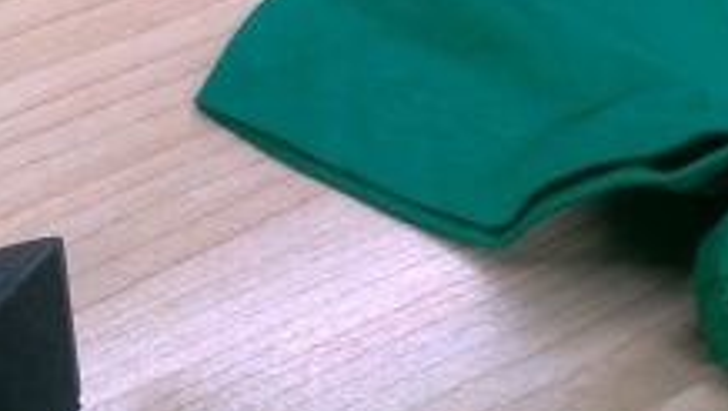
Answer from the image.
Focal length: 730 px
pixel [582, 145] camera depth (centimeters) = 13.6
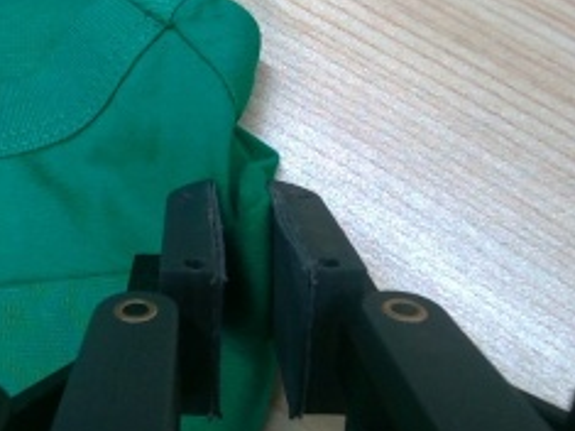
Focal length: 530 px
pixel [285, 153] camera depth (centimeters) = 11.7
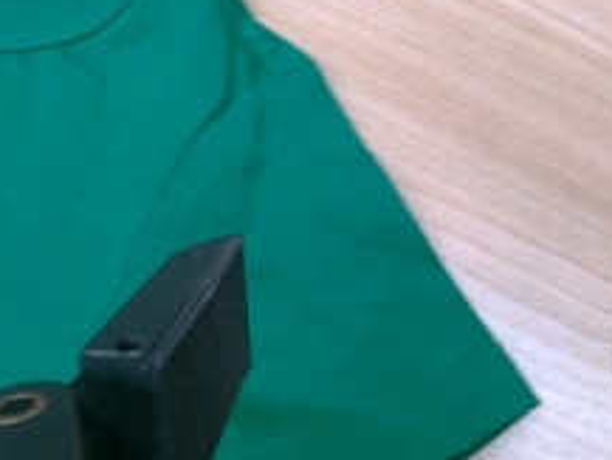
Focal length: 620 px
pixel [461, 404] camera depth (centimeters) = 16.2
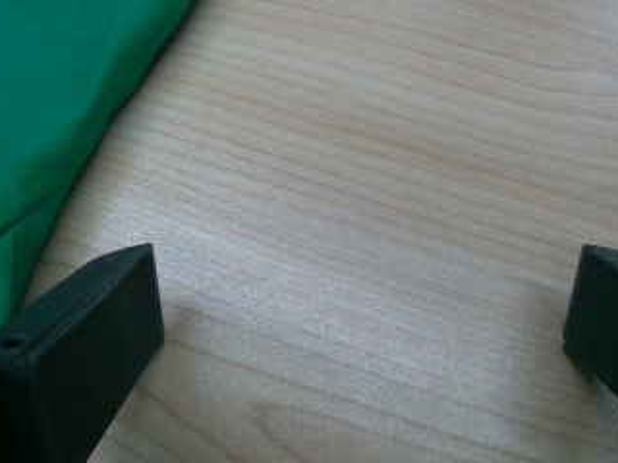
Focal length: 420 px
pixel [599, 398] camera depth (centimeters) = 8.7
